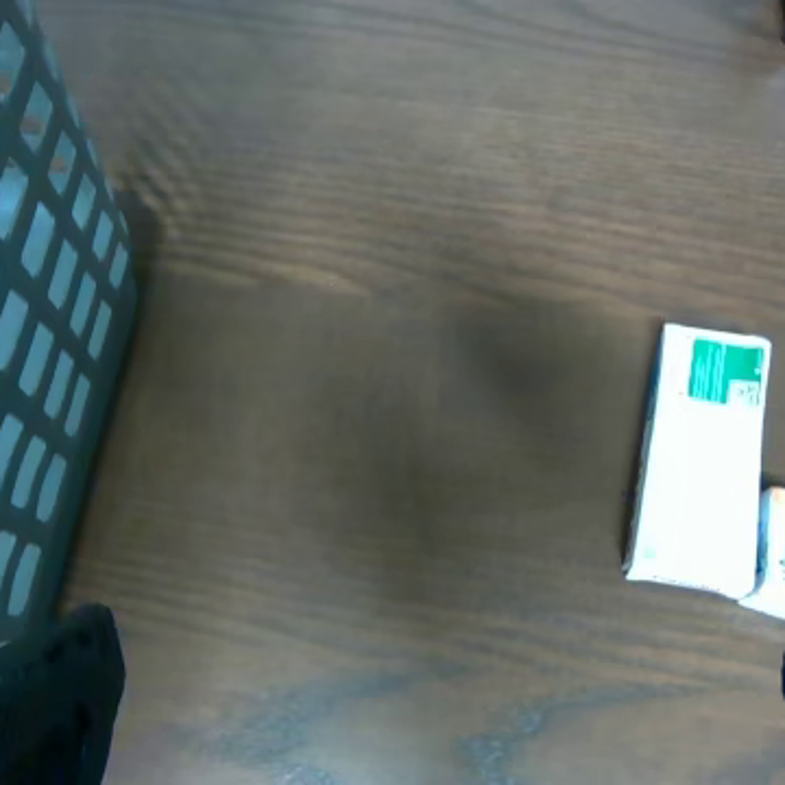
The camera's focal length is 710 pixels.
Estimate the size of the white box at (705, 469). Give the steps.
True size ≈ 12.1 cm
Edges: (688, 585), (725, 334)
Size in the image = √((725 - 688)² + (585 - 334)²) = 254 px
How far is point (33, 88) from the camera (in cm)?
24.2
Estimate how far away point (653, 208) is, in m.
0.401
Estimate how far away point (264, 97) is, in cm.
43.0
